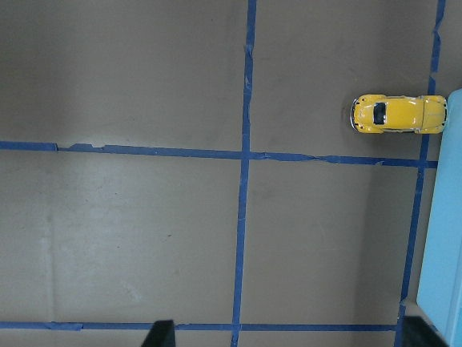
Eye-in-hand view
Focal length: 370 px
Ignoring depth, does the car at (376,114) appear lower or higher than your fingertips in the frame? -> Higher.
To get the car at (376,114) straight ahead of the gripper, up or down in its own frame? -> Up.
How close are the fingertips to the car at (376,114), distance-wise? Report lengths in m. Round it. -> Approx. 0.35 meters.
